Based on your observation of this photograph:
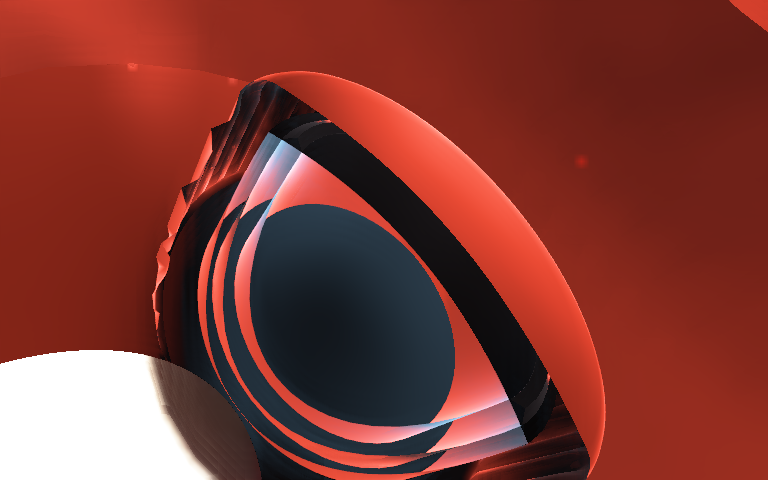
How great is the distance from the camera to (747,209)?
0.024 m

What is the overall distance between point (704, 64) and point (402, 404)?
0.032m

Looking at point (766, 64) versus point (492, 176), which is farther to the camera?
point (492, 176)

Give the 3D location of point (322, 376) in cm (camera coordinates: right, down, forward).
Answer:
(-0.4, 0.8, 2.0)

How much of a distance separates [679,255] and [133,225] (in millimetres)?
40

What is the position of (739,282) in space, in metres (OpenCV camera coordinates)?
(0.025, 0.003, 0.023)

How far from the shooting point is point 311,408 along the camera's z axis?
0.058 ft

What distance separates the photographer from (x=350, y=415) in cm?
2.0

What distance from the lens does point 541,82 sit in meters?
0.032

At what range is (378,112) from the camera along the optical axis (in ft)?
0.078

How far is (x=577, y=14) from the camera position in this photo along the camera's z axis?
0.027 m

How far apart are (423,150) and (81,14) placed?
0.077ft

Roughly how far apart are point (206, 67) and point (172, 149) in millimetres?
12

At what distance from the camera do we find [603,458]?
0.030m

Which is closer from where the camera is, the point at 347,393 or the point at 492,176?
the point at 347,393

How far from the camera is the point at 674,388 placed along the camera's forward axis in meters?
0.026

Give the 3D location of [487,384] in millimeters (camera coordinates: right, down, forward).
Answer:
(7, 10, 23)

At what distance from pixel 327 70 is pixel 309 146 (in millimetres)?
22

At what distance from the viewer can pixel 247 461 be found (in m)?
0.017

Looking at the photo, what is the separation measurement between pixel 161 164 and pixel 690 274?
4.0cm

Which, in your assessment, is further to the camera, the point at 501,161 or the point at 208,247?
the point at 501,161
